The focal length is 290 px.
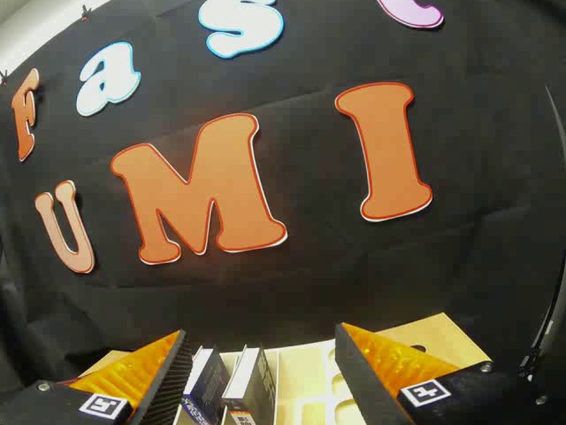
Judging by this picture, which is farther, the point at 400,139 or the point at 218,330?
the point at 218,330

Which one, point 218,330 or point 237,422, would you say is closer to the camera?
point 237,422

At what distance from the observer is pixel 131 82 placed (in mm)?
521

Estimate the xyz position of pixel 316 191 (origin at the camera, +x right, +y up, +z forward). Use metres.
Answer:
(0.066, 0.046, 0.554)

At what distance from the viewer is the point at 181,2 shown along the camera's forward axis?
47.6 centimetres

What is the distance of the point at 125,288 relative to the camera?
2.075 ft

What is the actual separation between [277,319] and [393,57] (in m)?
0.730

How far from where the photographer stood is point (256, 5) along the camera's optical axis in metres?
0.474

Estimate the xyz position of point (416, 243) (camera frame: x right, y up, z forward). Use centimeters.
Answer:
(30.5, -8.0, 58.7)

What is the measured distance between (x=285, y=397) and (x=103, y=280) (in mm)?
566

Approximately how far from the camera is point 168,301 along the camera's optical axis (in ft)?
2.104

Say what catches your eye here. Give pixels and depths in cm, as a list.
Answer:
- white bookshelf rack (315,413): 42.3 cm

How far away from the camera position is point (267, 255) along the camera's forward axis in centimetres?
58.9

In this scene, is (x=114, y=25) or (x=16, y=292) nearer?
(x=114, y=25)

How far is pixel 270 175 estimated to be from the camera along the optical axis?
0.547 meters

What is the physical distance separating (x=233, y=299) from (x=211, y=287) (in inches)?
2.40

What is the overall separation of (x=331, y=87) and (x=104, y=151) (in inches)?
20.74

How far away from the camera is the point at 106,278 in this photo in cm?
62.6
